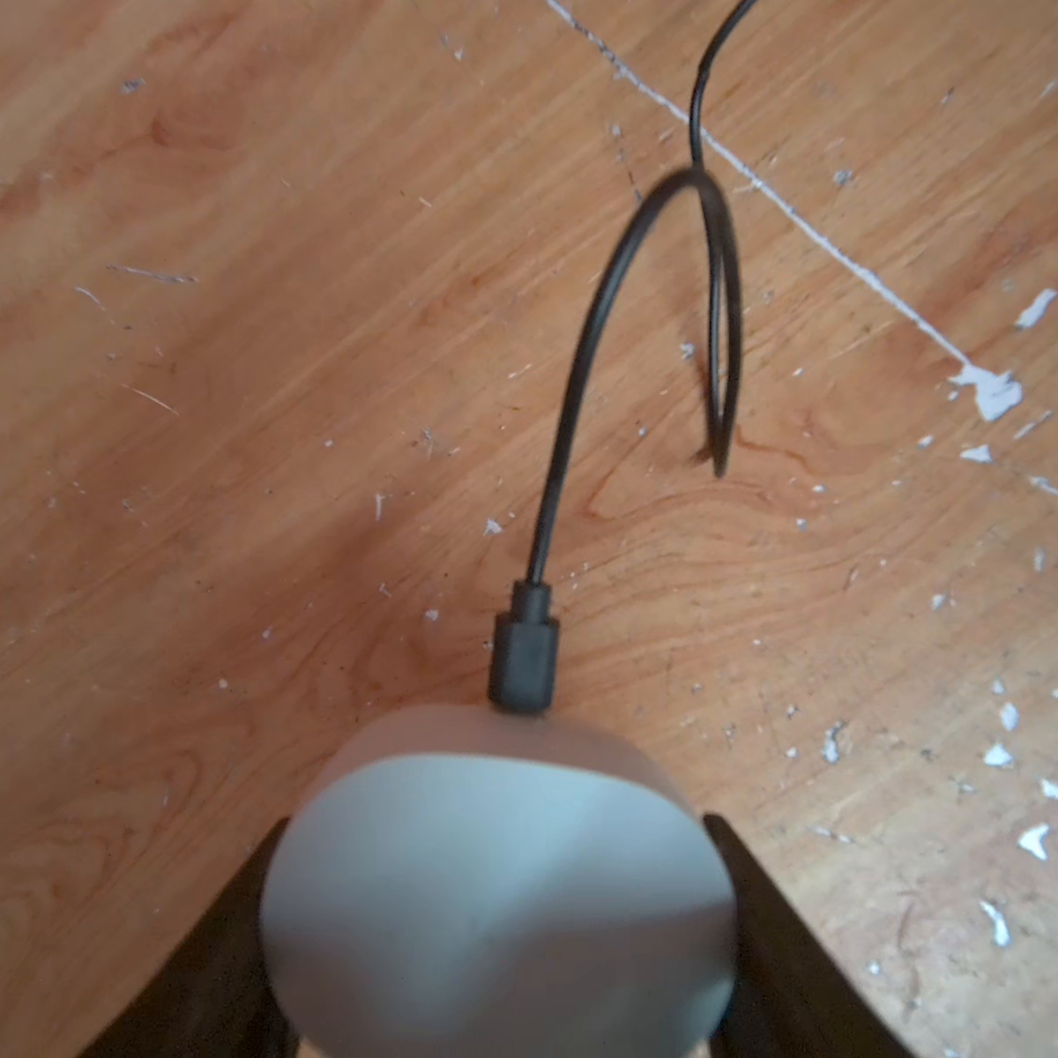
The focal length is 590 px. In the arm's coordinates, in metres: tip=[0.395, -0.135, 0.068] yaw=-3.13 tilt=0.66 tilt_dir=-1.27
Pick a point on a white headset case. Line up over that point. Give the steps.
White headset case: at (495, 916)
Spot straight below the gripper: (499, 847)
Error right in the picture ≈ 0.005 m
Error up in the picture ≈ 0.003 m
Picture right, in the arm's axes = (cos(yaw), sin(yaw)) = (cos(-3.13), sin(-3.13)) = (-1.000, -0.012)
Picture up, in the arm's axes = (-sin(yaw), cos(yaw)) = (0.012, -1.000)
Move = error right · picture right + error up · picture up = 0.005 · (-1.000, -0.012) + 0.003 · (0.012, -1.000) = (-0.005, -0.003) m
Goal = tip + move = (0.395, -0.135) + (-0.005, -0.003) = (0.390, -0.138) m
Distance to move = √((-0.005)² + (-0.003)²) = 0.006 m
Lined up already (within 0.02 m)? 0.006 < 0.02, so yes
